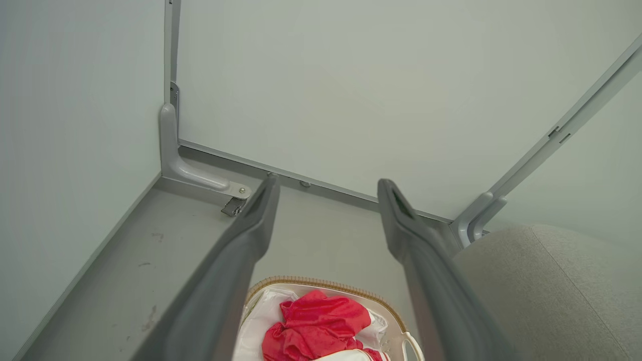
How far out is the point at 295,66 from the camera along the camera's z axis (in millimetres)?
554

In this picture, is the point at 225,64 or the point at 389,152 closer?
the point at 225,64

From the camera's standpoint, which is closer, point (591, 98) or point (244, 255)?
point (244, 255)

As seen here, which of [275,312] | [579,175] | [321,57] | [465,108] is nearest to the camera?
[275,312]

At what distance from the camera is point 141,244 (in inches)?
20.20

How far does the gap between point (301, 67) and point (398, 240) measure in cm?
54.4

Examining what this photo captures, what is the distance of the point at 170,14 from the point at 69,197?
323mm

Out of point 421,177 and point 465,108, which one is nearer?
point 465,108

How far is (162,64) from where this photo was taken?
0.427 metres

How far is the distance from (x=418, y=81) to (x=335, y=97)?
7.88 inches

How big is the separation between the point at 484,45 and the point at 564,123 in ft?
1.202

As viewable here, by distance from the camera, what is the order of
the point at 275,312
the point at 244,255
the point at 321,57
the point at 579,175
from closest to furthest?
the point at 244,255
the point at 275,312
the point at 321,57
the point at 579,175

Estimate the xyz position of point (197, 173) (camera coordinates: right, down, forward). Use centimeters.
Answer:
(-30.0, 0.5, 58.7)

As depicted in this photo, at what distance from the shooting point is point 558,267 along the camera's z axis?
1.432ft

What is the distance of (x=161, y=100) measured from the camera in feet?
1.523

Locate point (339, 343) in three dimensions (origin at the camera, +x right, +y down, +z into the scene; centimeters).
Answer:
(2.7, 26.6, 36.8)

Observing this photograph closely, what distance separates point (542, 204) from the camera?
0.834 meters

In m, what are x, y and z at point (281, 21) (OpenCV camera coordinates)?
(-0.084, -0.310, 0.497)

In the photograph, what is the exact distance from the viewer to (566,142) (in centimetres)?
68.1

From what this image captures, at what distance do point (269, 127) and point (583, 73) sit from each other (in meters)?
0.790

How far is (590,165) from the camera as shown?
0.728m

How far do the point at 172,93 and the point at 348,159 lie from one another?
19.10 inches

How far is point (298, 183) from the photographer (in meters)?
0.844
